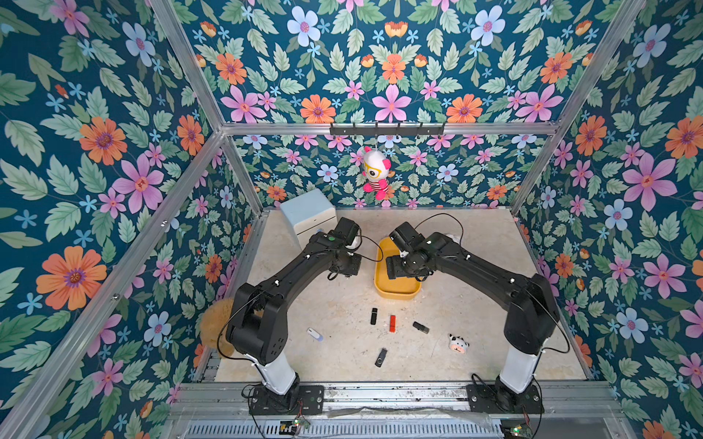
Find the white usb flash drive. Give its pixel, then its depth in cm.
(312, 332), 87.2 cm
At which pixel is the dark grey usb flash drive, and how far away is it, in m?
(418, 326), 0.886 m
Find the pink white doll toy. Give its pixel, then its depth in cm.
(377, 168), 99.1 cm
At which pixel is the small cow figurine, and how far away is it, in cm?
(458, 345), 82.6 cm
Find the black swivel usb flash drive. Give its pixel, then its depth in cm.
(379, 361), 81.3 cm
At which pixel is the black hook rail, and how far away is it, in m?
(354, 130), 0.936 m
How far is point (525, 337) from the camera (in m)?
0.483
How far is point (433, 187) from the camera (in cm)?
118.2
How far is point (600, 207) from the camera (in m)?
0.811
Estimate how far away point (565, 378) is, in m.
0.790
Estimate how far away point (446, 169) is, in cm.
111.4
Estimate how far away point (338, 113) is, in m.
0.930
